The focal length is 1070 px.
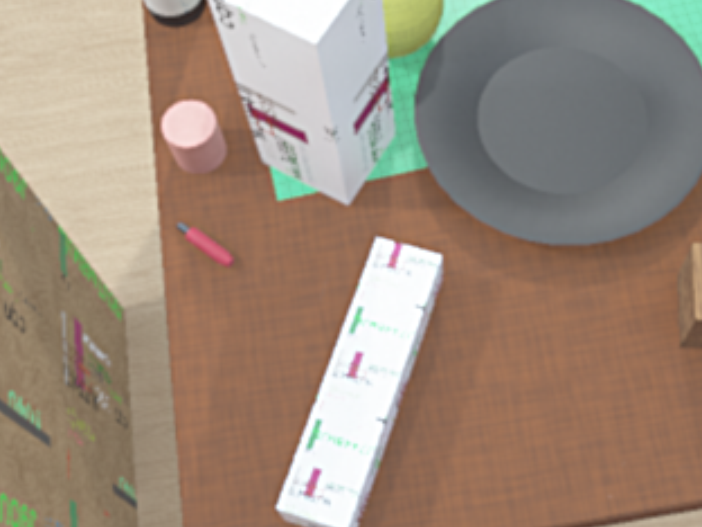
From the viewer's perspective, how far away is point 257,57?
2.108 ft

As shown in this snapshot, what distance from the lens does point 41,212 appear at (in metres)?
1.30

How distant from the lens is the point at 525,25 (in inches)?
31.43

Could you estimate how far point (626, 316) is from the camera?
710 mm

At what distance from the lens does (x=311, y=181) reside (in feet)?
2.50

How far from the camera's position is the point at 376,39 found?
26.16 inches

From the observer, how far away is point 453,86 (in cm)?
78.1

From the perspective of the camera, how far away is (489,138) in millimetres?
770

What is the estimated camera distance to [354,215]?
75.9cm
